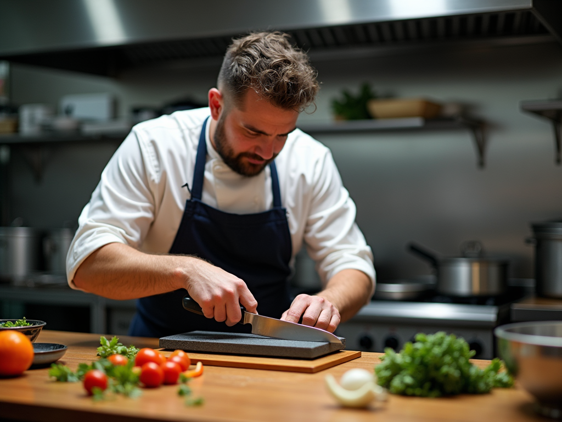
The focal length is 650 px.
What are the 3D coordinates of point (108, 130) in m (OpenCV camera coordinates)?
(-0.81, -0.38, 3.05)

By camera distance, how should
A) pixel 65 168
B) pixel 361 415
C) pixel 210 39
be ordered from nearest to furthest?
1. pixel 361 415
2. pixel 210 39
3. pixel 65 168

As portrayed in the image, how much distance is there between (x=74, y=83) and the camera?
3607 mm

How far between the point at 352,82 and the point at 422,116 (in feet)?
1.68

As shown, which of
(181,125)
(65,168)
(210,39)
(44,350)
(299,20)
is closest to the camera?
(44,350)

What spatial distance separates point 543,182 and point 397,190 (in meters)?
0.62

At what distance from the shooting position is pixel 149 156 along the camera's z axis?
1.77m

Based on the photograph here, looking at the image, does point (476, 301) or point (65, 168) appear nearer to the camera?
point (476, 301)

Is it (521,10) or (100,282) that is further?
(521,10)

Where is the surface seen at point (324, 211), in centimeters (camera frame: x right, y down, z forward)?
(13, 0, 191)

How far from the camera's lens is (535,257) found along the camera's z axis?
242 cm

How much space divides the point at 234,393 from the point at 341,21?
5.29ft

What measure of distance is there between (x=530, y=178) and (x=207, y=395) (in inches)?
82.9

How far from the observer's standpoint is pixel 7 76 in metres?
3.79

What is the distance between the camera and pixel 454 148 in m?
2.85

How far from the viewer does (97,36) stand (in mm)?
2686

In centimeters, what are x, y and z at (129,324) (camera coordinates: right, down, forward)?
(-64, 48, 274)

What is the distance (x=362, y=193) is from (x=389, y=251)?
0.30m

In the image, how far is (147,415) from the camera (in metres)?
0.92

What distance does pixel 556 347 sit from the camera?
87 centimetres

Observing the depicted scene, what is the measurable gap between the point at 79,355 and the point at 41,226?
248cm

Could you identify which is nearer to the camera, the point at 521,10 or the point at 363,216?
the point at 521,10

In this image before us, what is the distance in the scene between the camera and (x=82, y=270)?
1.59 m
